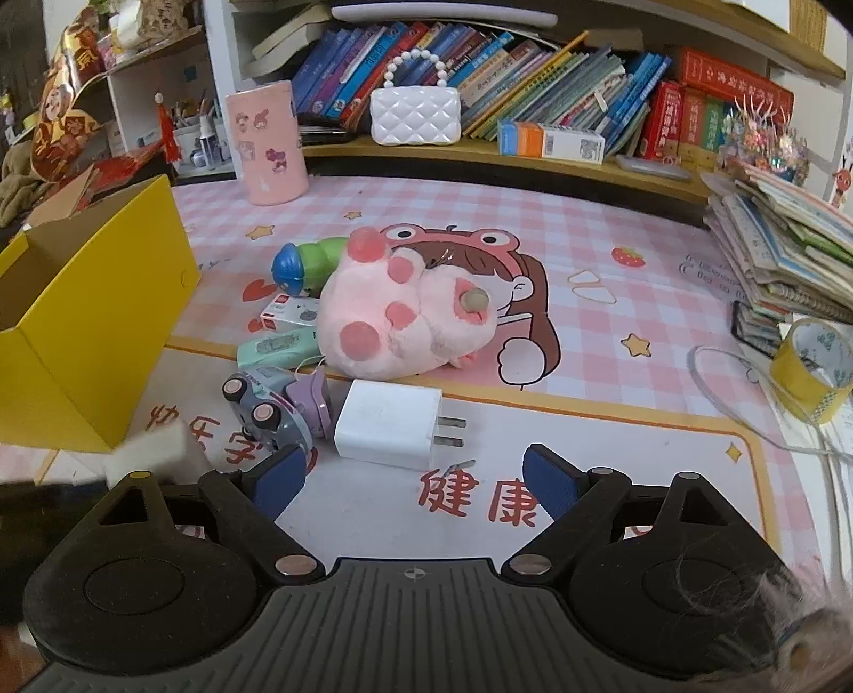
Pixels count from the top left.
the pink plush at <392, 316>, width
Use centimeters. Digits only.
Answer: 6.8
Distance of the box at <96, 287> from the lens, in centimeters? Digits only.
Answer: 19.9
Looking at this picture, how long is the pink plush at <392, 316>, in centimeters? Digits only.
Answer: 9.5
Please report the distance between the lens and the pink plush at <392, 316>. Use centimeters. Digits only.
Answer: 20.9
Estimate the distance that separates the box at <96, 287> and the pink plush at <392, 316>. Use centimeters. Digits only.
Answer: 20.0
